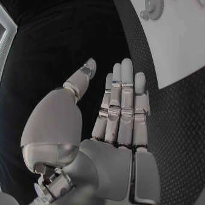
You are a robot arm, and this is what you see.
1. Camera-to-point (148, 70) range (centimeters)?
22.3 cm.
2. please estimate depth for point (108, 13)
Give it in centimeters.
70.9 cm.
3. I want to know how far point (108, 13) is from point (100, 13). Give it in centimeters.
9.0 cm.
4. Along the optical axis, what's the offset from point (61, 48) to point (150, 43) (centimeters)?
-51.2 cm.
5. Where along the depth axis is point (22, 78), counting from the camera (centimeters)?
65.8 cm.
